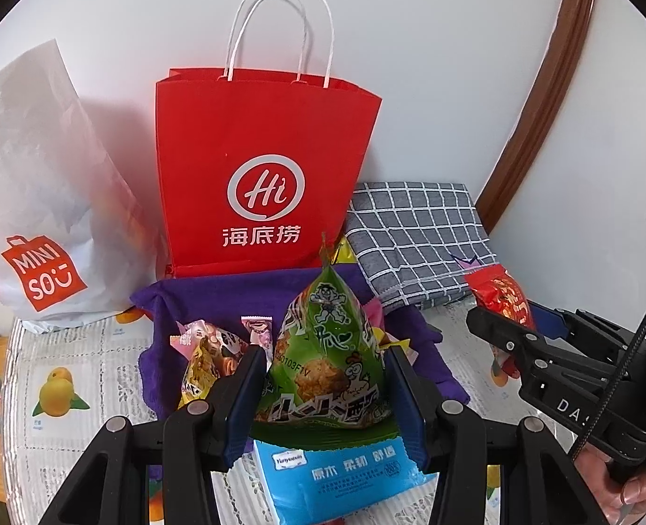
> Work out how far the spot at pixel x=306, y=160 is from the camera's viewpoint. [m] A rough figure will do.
The camera is 0.29 metres from the spot at pixel x=306, y=160.
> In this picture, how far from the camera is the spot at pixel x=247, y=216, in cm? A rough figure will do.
Approximately 31 centimetres.
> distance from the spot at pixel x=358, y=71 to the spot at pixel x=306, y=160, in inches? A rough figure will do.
roughly 7 inches
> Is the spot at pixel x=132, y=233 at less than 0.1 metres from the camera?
No.
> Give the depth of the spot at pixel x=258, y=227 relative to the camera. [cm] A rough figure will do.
Roughly 33 centimetres from the viewpoint.
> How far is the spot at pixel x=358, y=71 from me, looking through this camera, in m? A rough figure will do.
I'd say 0.34 metres.
